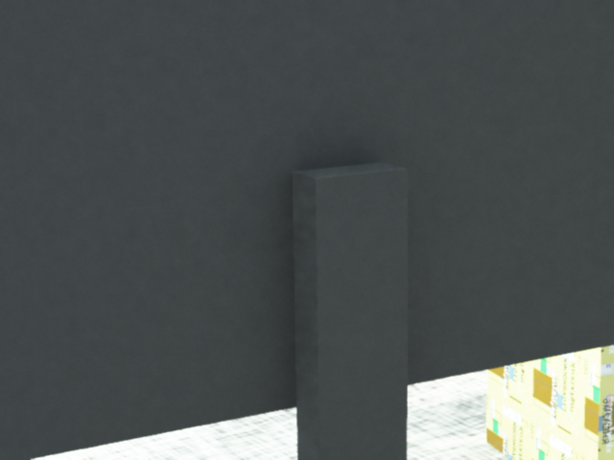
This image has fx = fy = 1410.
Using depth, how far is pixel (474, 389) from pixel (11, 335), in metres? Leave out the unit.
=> 0.650
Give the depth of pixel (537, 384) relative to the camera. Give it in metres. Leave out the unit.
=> 1.037
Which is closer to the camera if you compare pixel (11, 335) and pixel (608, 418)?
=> pixel (11, 335)
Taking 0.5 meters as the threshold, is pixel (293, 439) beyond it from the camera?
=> yes
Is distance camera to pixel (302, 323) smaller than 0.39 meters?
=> no
